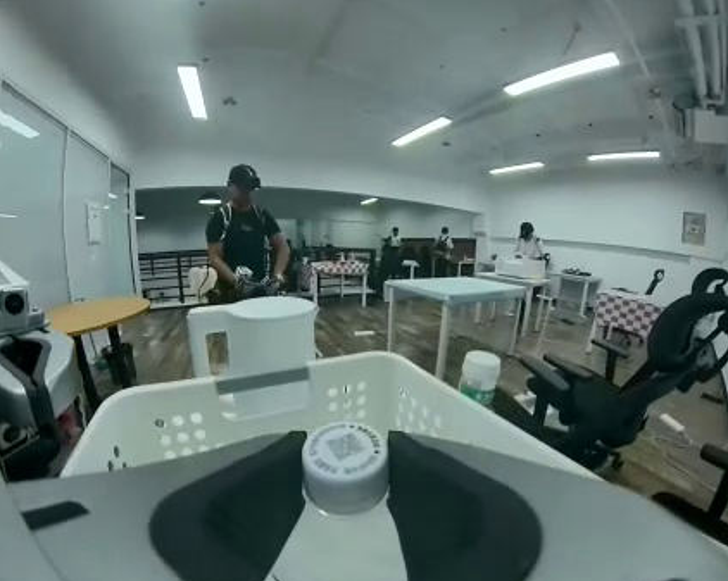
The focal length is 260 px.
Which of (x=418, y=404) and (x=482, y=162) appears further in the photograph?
(x=482, y=162)

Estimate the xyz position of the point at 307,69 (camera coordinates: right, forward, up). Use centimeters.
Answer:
(-75.7, 312.2, 321.1)

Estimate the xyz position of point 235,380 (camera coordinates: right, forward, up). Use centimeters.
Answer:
(-10.5, 19.3, -7.4)

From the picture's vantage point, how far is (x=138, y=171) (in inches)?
134.11

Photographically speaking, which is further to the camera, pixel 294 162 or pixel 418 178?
pixel 418 178

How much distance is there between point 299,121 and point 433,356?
4725 mm

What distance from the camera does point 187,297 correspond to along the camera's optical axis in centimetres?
443.9

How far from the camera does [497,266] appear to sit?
3.53 m

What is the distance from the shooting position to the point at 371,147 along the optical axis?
16.908ft

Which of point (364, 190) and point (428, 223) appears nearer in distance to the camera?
point (364, 190)

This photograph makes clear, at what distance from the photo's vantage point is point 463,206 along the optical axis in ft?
21.34

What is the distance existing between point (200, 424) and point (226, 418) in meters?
0.02

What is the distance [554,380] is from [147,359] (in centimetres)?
331.9

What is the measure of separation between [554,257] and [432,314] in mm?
3577

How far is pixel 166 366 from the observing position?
2.10 m

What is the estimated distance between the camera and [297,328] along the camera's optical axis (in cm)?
36.7

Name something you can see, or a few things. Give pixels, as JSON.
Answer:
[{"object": "clear plastic bottle", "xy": [337, 568]}]

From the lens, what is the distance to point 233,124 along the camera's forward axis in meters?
3.97
